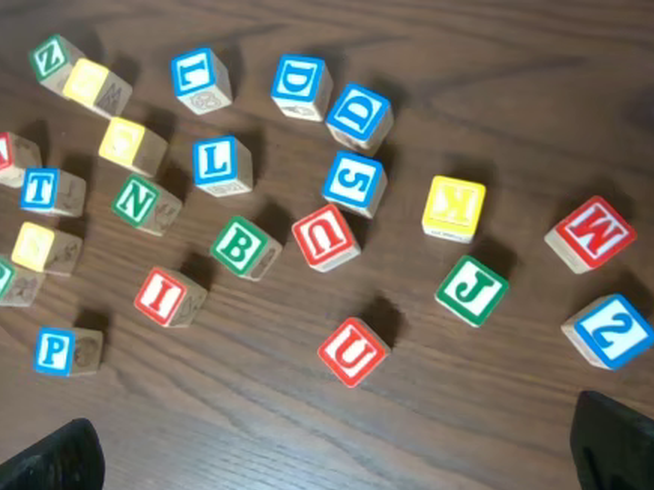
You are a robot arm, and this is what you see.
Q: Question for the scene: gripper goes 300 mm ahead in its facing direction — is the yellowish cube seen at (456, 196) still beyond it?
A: Nope.
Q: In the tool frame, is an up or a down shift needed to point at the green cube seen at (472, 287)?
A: Down.
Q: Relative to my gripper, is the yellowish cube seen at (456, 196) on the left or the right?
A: Right.
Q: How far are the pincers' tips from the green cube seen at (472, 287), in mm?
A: 197 mm.
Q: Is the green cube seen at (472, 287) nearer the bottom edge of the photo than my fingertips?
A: Nope.
